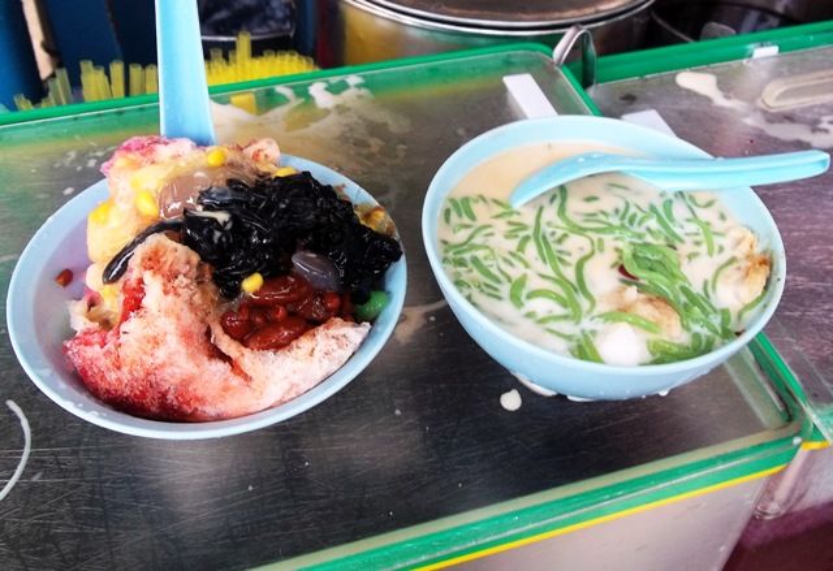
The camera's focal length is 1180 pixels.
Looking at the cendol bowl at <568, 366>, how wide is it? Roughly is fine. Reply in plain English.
It measures about 13 centimetres.
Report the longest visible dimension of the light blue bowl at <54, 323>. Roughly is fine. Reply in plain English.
Maybe 15 centimetres.
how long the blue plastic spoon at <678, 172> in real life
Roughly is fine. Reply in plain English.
That's around 13 centimetres.
